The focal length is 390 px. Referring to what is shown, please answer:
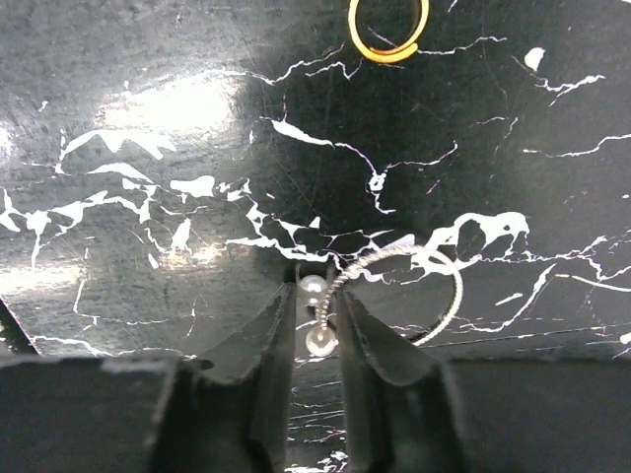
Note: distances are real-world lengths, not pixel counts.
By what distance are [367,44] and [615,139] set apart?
0.289ft

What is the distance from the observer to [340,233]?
13.9 centimetres

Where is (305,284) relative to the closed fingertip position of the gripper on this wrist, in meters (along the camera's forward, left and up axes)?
(-0.004, 0.004, 0.003)

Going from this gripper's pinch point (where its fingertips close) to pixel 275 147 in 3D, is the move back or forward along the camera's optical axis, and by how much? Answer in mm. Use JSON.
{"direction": "back", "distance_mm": 26}

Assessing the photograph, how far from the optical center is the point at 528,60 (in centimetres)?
11.2

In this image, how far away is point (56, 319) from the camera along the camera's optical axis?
155 mm

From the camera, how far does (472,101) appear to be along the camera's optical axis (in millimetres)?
118

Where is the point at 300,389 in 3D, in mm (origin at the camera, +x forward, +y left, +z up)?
(181, 9, -70)

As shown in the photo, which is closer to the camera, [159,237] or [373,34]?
[373,34]

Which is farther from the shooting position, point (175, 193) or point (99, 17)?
point (175, 193)

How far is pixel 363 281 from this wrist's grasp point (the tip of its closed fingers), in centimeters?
1.9

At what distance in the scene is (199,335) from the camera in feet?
0.53

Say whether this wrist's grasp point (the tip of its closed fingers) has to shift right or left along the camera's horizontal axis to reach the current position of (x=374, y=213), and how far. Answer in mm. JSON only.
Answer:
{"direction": "right", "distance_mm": 21}

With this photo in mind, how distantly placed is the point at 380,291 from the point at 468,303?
38mm

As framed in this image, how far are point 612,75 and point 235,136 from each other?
0.381 feet

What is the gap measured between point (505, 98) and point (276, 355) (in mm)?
101

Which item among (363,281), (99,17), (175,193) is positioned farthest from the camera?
(363,281)

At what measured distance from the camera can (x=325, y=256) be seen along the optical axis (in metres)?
0.14

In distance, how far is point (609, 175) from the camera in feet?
0.43

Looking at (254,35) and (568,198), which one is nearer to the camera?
(254,35)

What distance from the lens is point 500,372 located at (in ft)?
0.11

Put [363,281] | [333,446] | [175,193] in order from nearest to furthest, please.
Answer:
[175,193], [363,281], [333,446]

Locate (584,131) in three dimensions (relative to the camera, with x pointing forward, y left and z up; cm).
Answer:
(12.3, -8.6, 3.5)

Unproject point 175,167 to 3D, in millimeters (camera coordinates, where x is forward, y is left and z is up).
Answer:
(125, 47, 24)

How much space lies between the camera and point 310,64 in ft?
0.36

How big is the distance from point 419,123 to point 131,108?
8.8 cm

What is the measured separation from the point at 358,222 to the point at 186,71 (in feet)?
0.24
